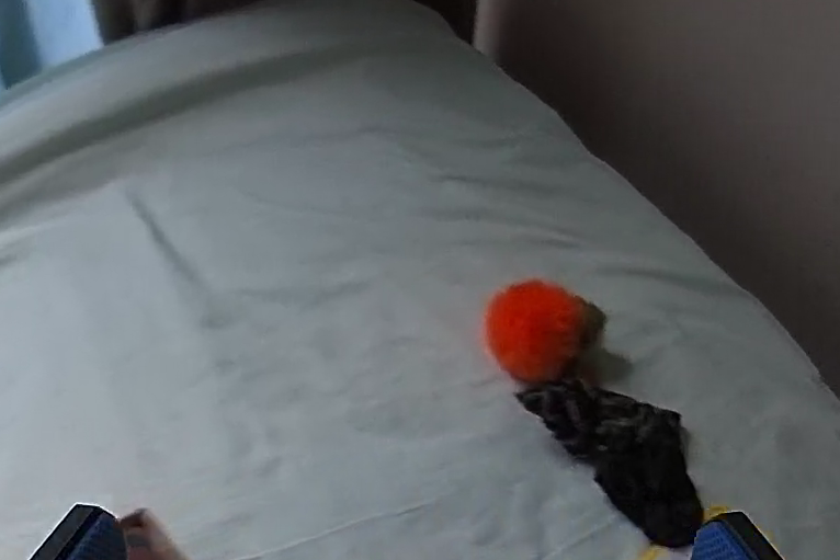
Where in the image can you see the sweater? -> I don't see any sweater in this image.
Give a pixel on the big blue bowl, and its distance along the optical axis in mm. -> This image doesn't seem to have a big blue bowl in it.
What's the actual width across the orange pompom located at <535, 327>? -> 84 mm.
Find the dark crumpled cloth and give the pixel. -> <621, 453>
